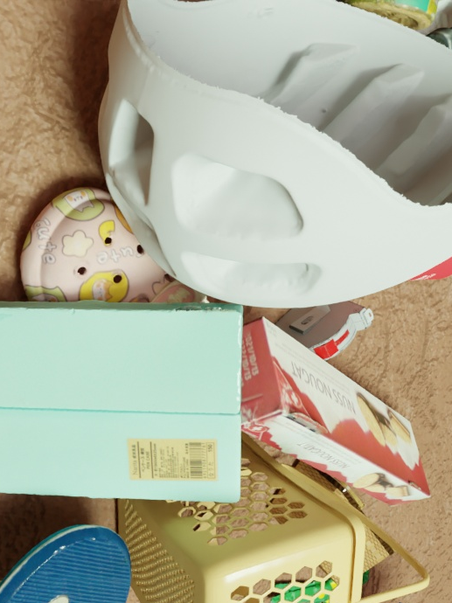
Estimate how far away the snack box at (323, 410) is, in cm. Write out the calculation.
Endpoints: (241, 361), (428, 496)
Physical size: about 17.7 cm
Size in pixels = sqrt((428 - 241)^2 + (496 - 361)^2) = 231 px
Focal length: about 800 px
Distance from the camera = focal length * physical size / size in pixels = 800 * 17.7 / 231 = 61.3 cm
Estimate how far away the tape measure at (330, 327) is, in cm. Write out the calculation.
Endpoints: (275, 324), (371, 324)
Physical size: about 7.6 cm
Size in pixels = 371 - 275 = 96 px
Distance from the camera = focal length * physical size / size in pixels = 800 * 7.6 / 96 = 63.3 cm
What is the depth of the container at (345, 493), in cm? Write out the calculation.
Endpoints: (283, 454), (369, 578)
Physical size: about 13.1 cm
Size in pixels = sqrt((369 - 283)^2 + (578 - 454)^2) = 151 px
Distance from the camera = focal length * physical size / size in pixels = 800 * 13.1 / 151 = 69.4 cm
